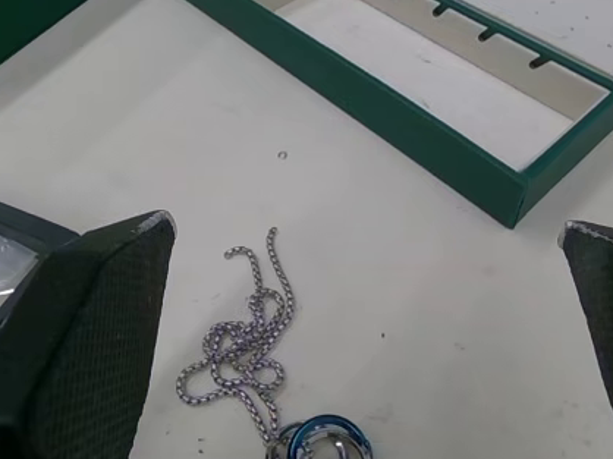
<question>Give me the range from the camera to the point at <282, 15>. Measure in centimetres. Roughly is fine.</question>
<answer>25cm</answer>
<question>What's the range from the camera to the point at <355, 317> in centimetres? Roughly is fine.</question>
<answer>17cm</answer>
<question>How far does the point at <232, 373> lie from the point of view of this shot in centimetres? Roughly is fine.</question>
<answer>17cm</answer>
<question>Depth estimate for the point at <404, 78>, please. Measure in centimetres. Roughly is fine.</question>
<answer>22cm</answer>
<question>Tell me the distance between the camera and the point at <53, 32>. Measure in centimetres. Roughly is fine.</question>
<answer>26cm</answer>
